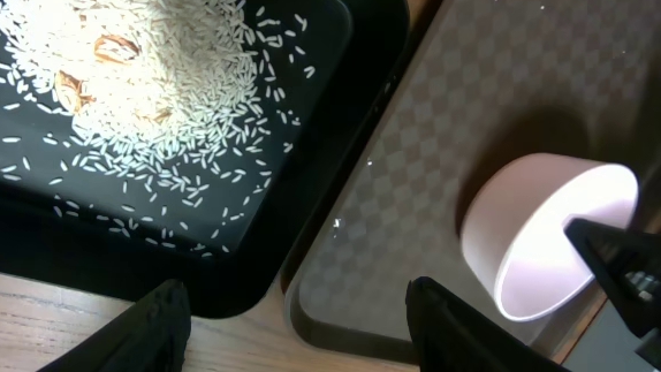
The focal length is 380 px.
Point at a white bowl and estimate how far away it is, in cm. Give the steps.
Pixel: (549, 188)
Edge pixels: (483, 286), (606, 163)
Size in the image = √((606 − 483)² + (286 − 163)²) = 174 px
Real size ≈ 11.0 cm
Depth = focal length × real size ÷ size in the image = 380 × 11.0 ÷ 174 = 24.0 cm
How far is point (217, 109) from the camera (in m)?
0.199
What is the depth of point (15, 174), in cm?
18.1
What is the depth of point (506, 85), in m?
0.250
